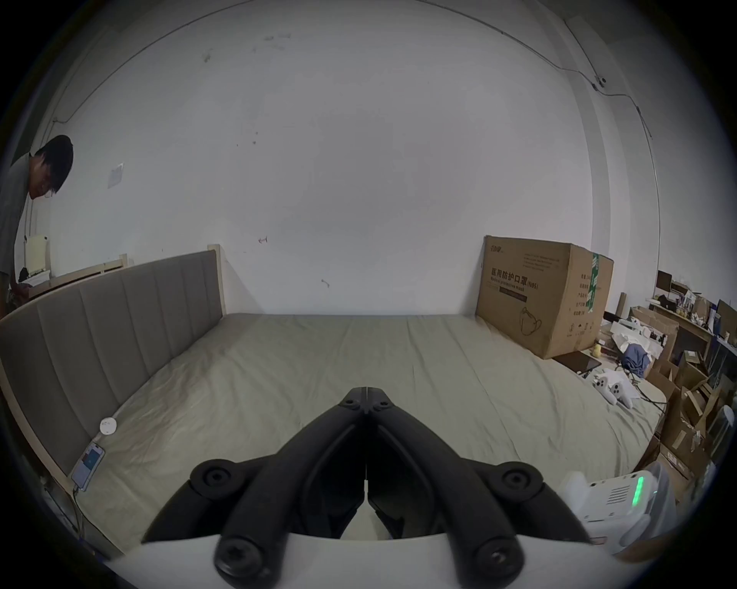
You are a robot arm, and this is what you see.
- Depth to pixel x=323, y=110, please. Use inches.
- The camera is 34.3 inches from pixel x=323, y=110.
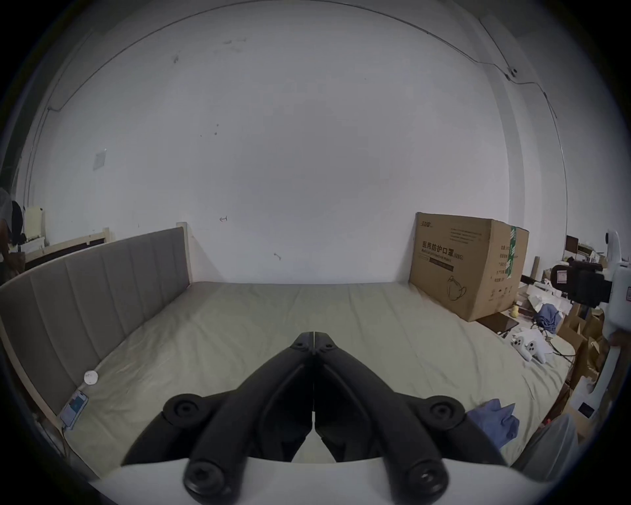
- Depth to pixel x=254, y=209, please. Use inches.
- The camera is 40.9 inches from pixel x=254, y=209.
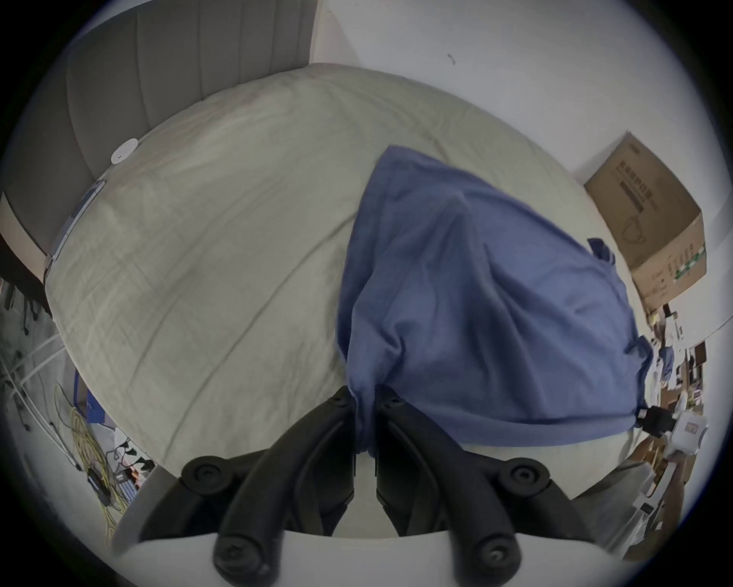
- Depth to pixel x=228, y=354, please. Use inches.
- The camera is 4.2 inches from pixel x=228, y=354.
